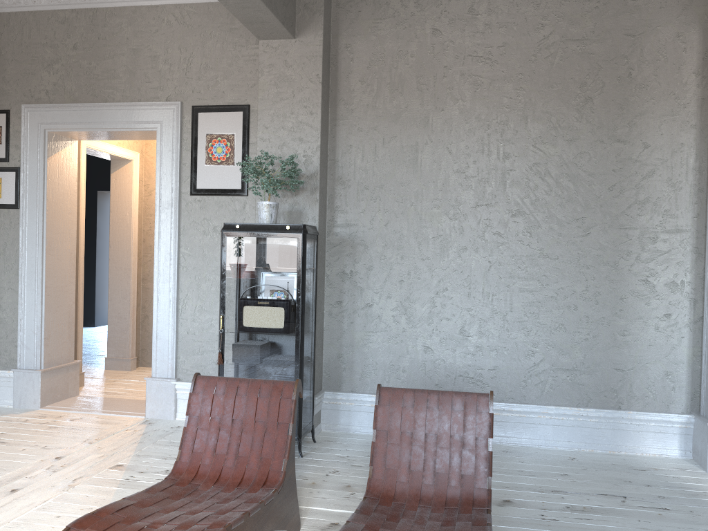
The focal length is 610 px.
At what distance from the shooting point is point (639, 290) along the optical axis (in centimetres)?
409

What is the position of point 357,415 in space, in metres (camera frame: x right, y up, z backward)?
(-0.16, -1.08, -4.41)

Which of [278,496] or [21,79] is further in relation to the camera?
[21,79]

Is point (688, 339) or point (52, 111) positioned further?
point (52, 111)

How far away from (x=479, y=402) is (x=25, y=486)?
2.48m

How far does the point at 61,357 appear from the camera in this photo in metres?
5.07

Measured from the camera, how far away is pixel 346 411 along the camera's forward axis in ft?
14.5

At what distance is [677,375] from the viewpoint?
4.05 meters

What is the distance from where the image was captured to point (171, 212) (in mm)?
4632

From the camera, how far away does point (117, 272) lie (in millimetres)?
6442

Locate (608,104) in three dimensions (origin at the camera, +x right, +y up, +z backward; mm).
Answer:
(1528, 1083, -4109)

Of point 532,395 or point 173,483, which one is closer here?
point 173,483

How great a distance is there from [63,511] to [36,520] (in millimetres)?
126

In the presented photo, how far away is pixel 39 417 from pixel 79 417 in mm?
279

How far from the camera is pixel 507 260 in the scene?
4.23m

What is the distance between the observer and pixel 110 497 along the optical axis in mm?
3150

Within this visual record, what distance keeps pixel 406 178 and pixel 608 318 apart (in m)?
1.68

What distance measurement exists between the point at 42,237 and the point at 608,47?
444 centimetres

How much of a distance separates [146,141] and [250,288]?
3560mm

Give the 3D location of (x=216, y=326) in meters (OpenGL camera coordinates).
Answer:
(-1.24, -0.46, -4.60)

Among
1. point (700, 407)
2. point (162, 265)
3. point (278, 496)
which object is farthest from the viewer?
point (162, 265)

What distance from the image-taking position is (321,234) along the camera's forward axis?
4326mm

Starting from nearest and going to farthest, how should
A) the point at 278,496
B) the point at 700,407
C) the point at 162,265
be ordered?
the point at 278,496 < the point at 700,407 < the point at 162,265
